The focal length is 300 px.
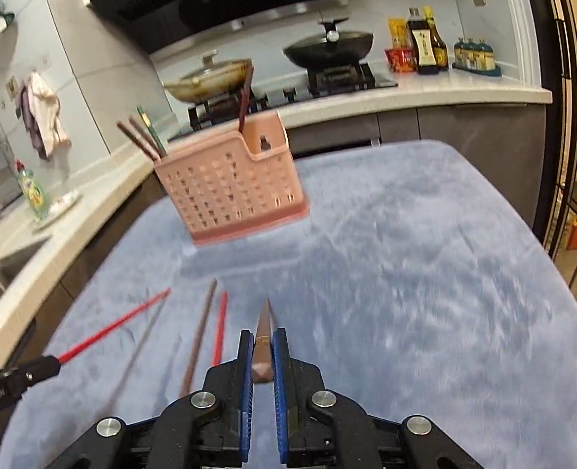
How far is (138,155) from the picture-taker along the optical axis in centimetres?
93.7

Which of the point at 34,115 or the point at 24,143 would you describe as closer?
the point at 34,115

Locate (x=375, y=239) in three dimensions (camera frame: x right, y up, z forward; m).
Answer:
(0.103, -0.005, 0.350)

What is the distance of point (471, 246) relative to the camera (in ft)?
0.968

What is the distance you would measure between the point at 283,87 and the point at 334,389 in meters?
1.256

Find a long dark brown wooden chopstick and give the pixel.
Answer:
(264, 328)

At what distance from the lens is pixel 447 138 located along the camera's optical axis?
793 millimetres

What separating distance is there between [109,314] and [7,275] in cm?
60.2

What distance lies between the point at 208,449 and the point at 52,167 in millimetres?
1213

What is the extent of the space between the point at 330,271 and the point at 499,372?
202 mm

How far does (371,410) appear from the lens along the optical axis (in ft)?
0.624

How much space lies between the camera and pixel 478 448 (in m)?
0.139

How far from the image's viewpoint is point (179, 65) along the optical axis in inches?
47.29

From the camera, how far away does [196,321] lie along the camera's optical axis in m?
0.320

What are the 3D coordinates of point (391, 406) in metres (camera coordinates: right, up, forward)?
(0.078, -0.122, 0.189)

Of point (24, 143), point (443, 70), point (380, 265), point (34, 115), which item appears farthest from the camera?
point (443, 70)

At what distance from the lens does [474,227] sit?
319 mm

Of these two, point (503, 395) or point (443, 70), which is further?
point (443, 70)
